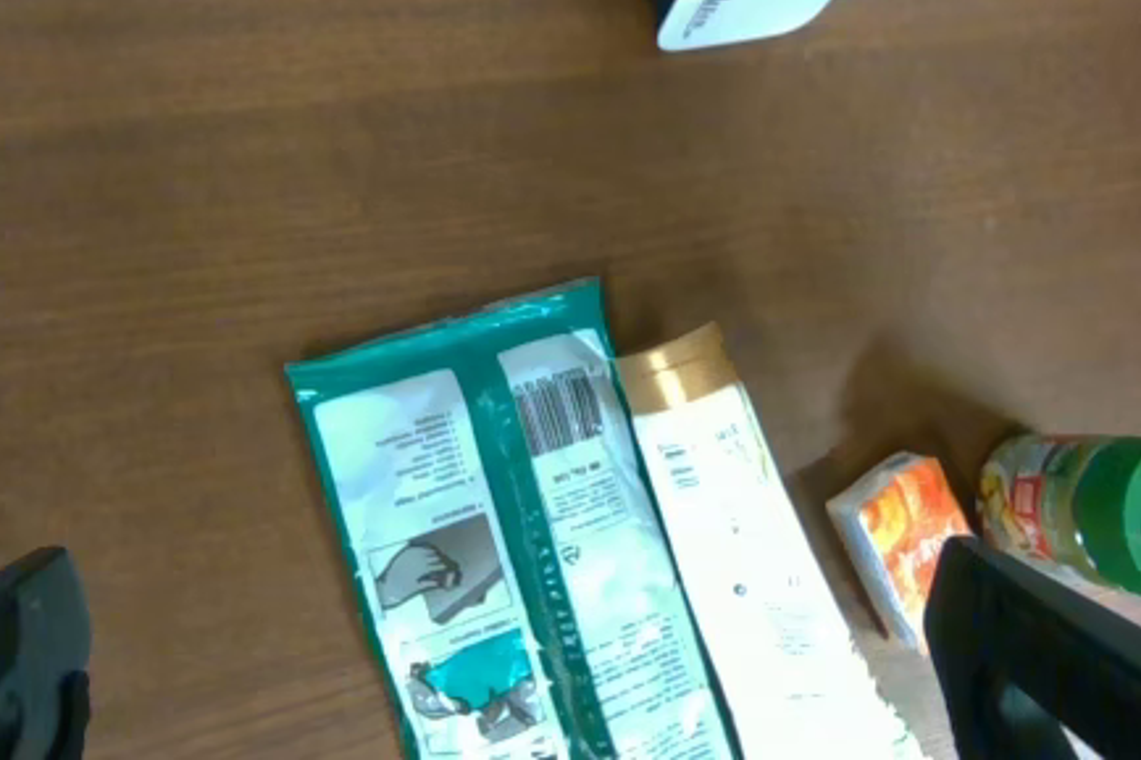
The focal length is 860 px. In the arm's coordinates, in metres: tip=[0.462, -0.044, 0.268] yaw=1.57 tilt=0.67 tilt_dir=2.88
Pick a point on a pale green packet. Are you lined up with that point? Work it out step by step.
Pale green packet: at (524, 614)
Going straight down, the gripper lands at: (383, 484)
Gap right in the picture: about 0.060 m
Gap up in the picture: about -0.053 m
Picture right, in the arm's axes = (cos(yaw), sin(yaw)) = (cos(1.57), sin(1.57)) = (0.001, 1.000)
Picture up, in the arm's axes = (-sin(yaw), cos(yaw)) = (-1.000, 0.001)
Move = gap right * picture right + gap up * picture up = 0.060 * (0.001, 1.000) + (-0.053) * (-1.000, 0.001) = (0.053, 0.060) m
Goal = tip + move = (0.462, -0.044) + (0.053, 0.060) = (0.515, 0.016) m
Length of the move = sqrt(0.053^2 + 0.060^2) = 0.080 m
Lined up (within 0.02 m)? 0.080 >= 0.02, so no
